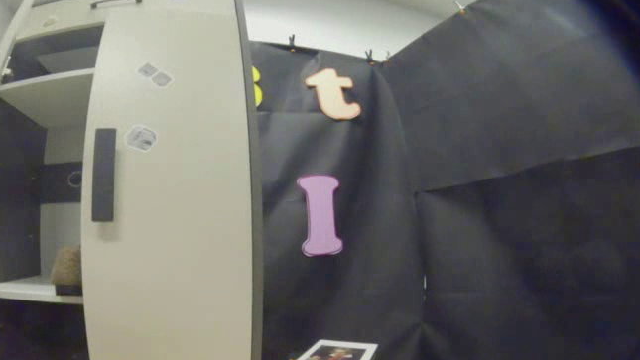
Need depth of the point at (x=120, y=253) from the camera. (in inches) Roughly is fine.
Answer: ~13in
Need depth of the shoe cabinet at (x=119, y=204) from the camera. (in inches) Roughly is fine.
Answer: ~14in
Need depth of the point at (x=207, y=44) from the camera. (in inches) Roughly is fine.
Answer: ~20in
